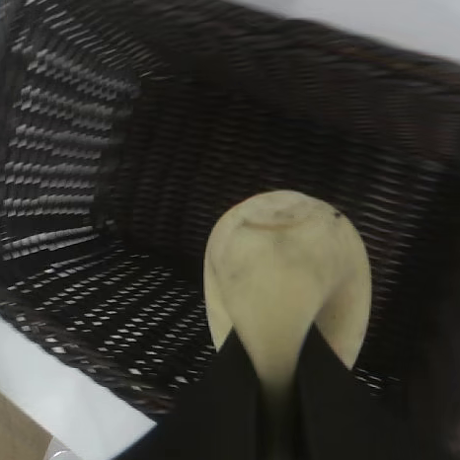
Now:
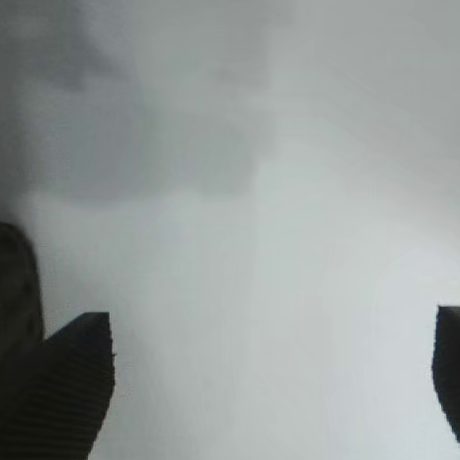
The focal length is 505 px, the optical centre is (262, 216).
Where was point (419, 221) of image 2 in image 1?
out of view
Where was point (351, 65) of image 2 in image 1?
out of view
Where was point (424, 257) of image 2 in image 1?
out of view
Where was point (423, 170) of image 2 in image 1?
out of view
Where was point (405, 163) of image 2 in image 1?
out of view
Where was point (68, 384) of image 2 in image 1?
on the gripper
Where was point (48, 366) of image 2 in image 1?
on the gripper
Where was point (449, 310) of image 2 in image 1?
on the gripper
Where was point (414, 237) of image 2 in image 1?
out of view
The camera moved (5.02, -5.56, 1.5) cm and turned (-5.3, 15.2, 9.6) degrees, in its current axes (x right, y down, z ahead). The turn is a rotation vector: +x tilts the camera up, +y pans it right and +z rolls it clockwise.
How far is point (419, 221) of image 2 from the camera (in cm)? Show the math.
Match in image 1: out of view, so can't triangulate
Estimated depth: about 28.4 cm
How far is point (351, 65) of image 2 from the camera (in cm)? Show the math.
Match in image 1: out of view, so can't triangulate
Estimated depth: about 28.2 cm
